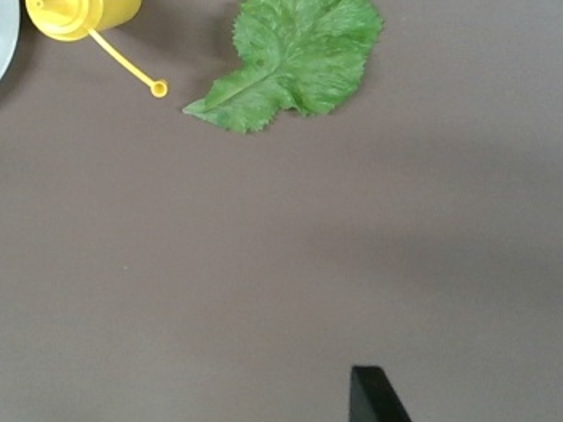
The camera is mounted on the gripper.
Is the leaf beyond where the jaws end up after a 80 cm advance along their pointing direction?
No

Tell me which way, left or right, the TCP should go for the leaf.
Right, as far as I can tell.

How far should the hand move laterally to line up with the yellow squeeze bottle?
Should be 6.7 cm left.

